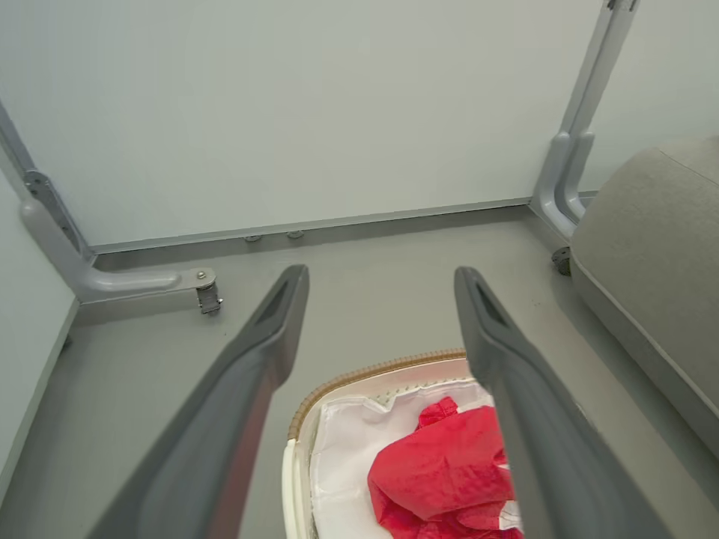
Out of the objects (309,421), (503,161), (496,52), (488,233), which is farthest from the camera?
(488,233)

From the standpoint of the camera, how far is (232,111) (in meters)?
0.580

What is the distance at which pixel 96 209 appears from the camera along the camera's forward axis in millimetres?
636

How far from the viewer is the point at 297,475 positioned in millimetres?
358

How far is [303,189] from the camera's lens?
2.303 ft

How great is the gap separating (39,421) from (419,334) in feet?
1.954

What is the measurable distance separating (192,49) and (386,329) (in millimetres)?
532

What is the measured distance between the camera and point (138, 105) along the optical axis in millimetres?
542

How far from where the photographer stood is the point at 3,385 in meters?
0.418

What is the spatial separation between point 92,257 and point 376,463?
0.644 m

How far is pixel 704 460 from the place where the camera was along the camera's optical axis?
0.487 meters

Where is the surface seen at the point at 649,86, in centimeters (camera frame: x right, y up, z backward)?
(61.3, 38.7, -71.7)

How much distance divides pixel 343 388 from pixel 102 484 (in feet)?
1.144

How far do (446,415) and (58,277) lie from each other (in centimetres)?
59.2

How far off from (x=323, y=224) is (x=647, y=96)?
745 mm

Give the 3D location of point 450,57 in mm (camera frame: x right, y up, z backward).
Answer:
(154, 360, -596)

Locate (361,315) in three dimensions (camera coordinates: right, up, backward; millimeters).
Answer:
(5, -84, -678)

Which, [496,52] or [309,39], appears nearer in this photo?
[309,39]

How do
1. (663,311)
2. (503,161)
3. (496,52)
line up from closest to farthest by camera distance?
(663,311) → (496,52) → (503,161)

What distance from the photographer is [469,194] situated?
802 mm

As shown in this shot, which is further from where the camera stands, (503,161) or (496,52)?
(503,161)

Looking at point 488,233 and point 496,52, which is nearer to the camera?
point 496,52

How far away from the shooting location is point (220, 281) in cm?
74.0
